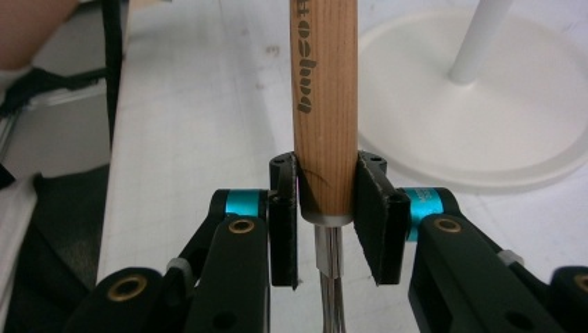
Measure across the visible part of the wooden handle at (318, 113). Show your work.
Actual span ≈ 1.7 cm
Edge pixels: (294, 113), (355, 113)
Span in pixels = 355 - 294 = 61 px
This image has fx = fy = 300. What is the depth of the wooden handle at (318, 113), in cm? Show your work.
Distance from the camera = focal length * actual span / span in pixels = 300 * 1.7 / 61 = 8.4 cm
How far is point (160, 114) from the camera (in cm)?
29.2
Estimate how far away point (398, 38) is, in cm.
29.3
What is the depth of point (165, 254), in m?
0.212
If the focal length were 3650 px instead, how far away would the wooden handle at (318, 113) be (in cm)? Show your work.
Distance from the camera = focal length * actual span / span in pixels = 3650 * 1.7 / 61 = 101.7 cm
